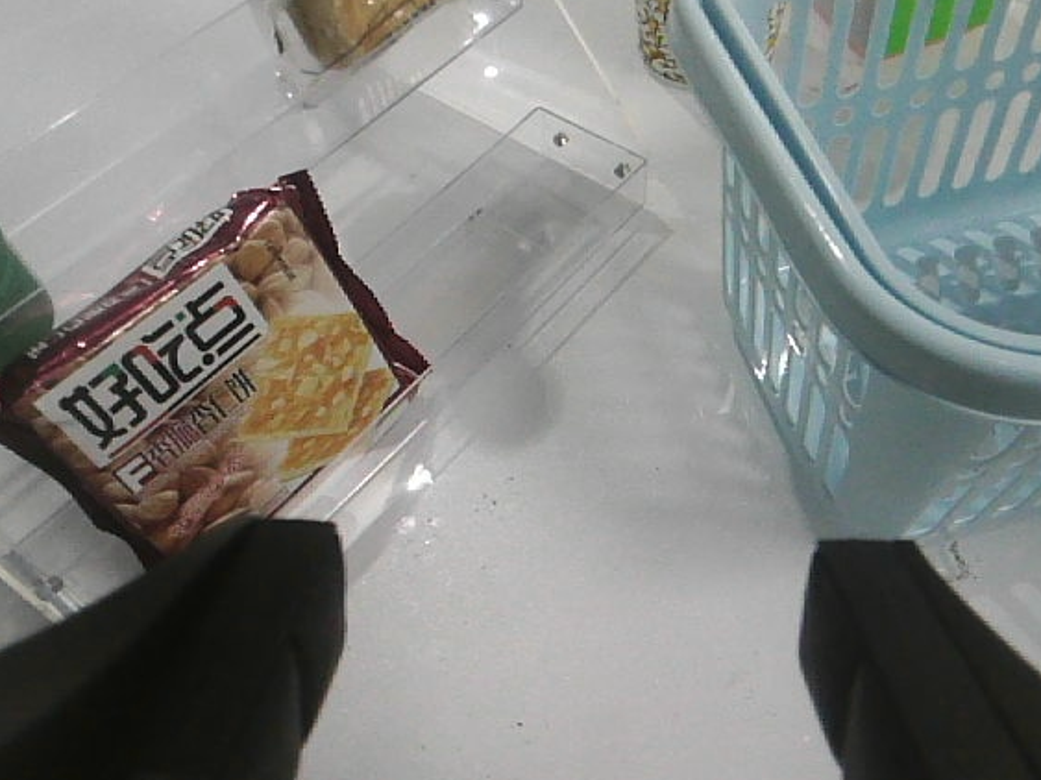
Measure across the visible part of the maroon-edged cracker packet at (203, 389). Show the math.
Real size ≈ 13.4 cm
Edge pixels: (72, 491), (354, 275)
Size in the image = √((354 - 72)² + (491 - 275)²) = 355 px
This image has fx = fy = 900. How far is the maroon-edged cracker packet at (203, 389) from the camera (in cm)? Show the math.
Distance = focal length · real size / size in the image = 900 · 13.4 / 355 = 34.0 cm
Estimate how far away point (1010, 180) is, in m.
0.48
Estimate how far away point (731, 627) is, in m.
0.38
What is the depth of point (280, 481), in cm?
38.7
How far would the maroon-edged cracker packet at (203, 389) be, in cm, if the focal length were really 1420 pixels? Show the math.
Distance = focal length · real size / size in the image = 1420 · 13.4 / 355 = 53.6 cm
